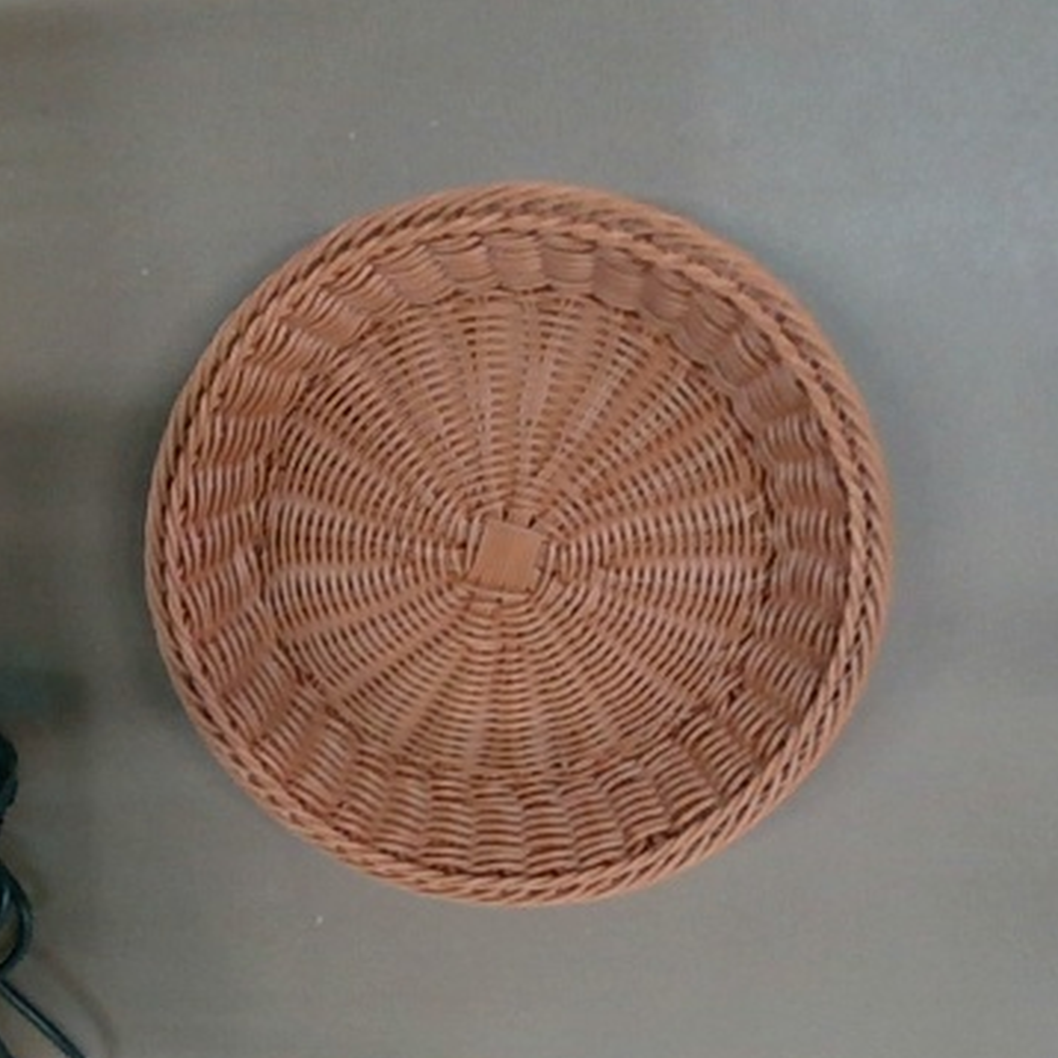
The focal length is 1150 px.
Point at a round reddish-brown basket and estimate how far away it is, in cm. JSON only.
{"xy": [518, 518], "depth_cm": 48.7}
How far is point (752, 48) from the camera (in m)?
0.436
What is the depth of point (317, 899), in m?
0.571
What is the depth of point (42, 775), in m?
0.567
